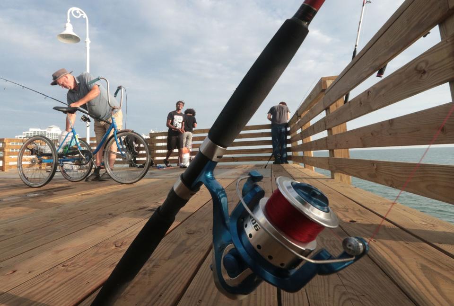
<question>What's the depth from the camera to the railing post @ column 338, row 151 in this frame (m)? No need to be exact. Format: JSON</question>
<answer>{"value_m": 3.1}</answer>
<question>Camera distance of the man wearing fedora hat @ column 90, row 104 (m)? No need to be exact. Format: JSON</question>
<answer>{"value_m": 3.6}</answer>
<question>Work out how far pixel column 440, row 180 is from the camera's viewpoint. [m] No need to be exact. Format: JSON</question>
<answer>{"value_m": 1.5}</answer>
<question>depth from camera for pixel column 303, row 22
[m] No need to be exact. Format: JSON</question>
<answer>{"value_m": 1.0}</answer>
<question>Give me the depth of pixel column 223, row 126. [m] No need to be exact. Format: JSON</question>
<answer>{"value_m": 1.0}</answer>
